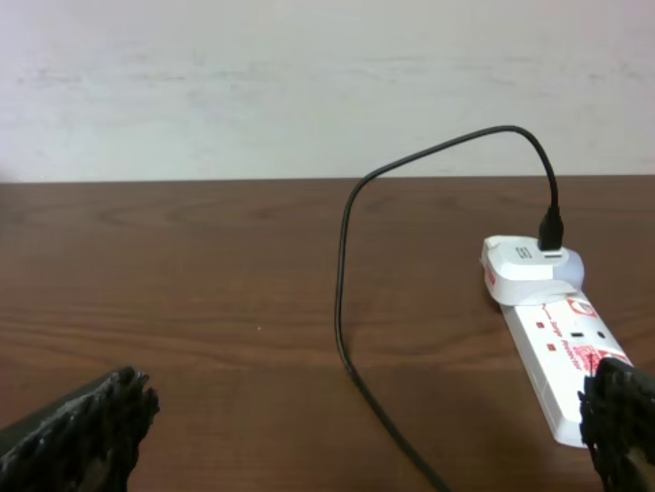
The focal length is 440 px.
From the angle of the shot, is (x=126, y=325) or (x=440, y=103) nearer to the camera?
(x=126, y=325)

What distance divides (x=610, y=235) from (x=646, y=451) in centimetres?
43.7

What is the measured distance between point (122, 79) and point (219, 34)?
14.2cm

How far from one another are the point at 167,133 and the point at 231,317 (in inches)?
13.33

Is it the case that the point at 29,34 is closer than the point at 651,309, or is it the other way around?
the point at 651,309

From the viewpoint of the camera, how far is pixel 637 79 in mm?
515

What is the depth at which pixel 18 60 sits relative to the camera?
0.577 meters

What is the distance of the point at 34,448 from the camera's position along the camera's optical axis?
6.5 centimetres

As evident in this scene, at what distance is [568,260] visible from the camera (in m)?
0.319

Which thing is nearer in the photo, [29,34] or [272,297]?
[272,297]

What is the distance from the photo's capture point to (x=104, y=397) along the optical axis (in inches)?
3.15

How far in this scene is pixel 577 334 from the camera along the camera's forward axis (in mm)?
288

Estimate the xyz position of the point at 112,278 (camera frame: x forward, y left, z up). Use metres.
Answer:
(0.443, 0.208, -0.031)

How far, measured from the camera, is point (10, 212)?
0.591m

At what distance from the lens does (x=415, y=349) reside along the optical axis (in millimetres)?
326

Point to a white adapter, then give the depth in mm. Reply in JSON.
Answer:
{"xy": [523, 267], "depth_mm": 320}

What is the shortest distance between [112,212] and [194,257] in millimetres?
176

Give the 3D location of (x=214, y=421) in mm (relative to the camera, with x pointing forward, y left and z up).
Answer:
(290, 72, -113)
